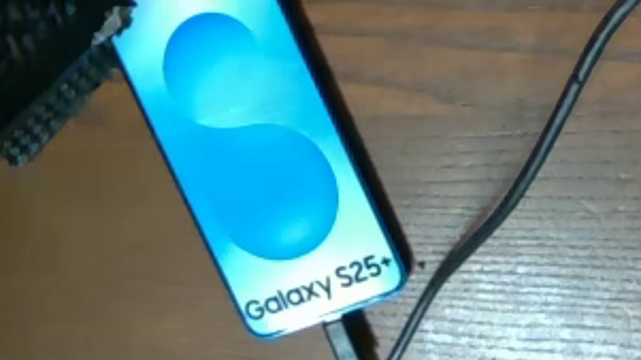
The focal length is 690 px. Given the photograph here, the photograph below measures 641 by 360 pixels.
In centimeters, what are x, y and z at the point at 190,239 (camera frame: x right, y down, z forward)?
(-5.7, 2.7, 31.7)

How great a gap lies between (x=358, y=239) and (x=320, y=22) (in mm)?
84

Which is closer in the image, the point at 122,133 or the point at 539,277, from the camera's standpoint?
the point at 539,277

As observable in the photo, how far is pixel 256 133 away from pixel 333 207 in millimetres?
42

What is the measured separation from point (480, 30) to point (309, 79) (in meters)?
0.066

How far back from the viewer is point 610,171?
9.02 inches

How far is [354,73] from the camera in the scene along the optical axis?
0.857 feet

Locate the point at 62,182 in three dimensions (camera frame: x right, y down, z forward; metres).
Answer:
(-0.123, 0.001, 0.342)

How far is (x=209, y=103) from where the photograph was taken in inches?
10.97

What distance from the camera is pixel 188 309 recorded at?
0.328 meters

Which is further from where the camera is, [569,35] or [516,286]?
[516,286]

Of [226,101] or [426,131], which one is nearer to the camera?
[426,131]

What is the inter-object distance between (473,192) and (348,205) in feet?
0.158

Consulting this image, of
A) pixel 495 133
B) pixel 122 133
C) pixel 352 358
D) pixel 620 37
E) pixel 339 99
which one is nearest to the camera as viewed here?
pixel 620 37

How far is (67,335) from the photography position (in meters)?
0.369

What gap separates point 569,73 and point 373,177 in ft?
0.274

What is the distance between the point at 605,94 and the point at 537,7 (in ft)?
0.122

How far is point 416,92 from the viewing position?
0.253m

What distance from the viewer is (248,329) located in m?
0.299

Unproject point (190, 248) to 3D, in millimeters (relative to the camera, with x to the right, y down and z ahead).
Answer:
(-58, 31, 318)

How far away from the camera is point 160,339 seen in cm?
34.1

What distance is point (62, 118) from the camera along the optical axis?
29.7cm

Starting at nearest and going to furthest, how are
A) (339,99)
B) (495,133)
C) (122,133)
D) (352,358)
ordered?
(495,133), (339,99), (352,358), (122,133)
